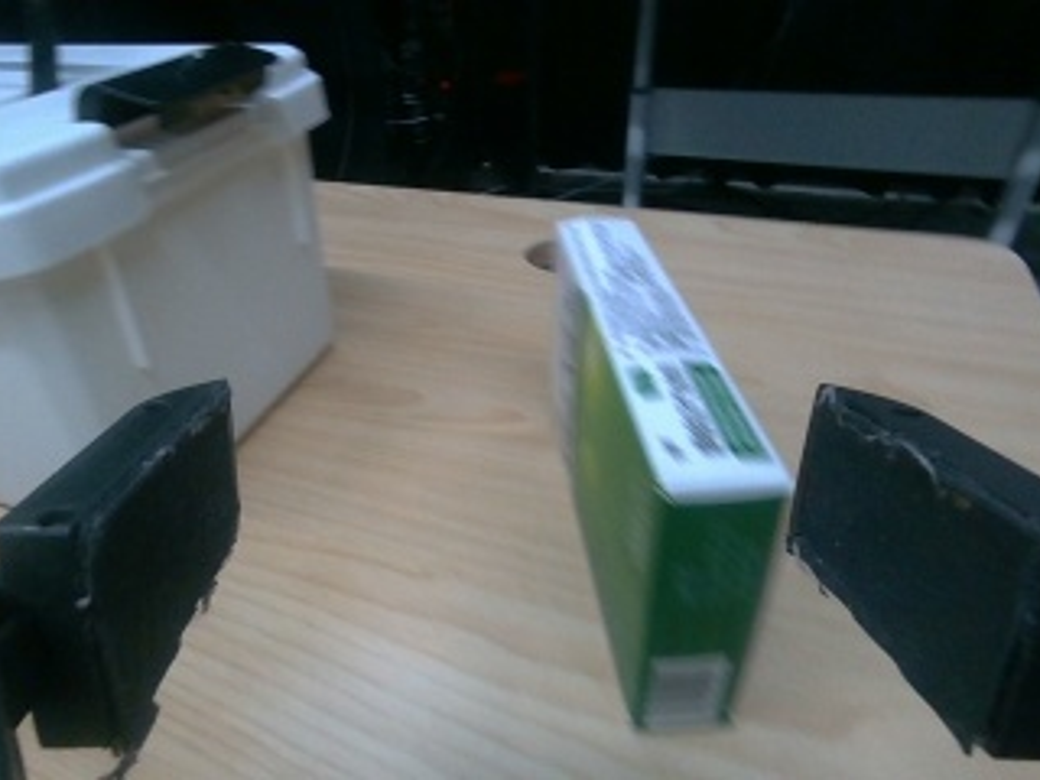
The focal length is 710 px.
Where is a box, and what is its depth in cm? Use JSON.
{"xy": [677, 472], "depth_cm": 14.6}
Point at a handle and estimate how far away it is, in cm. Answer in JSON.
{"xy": [40, 34], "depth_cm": 25.2}
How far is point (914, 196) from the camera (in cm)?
174.7
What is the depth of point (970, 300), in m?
0.37
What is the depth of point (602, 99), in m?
1.80
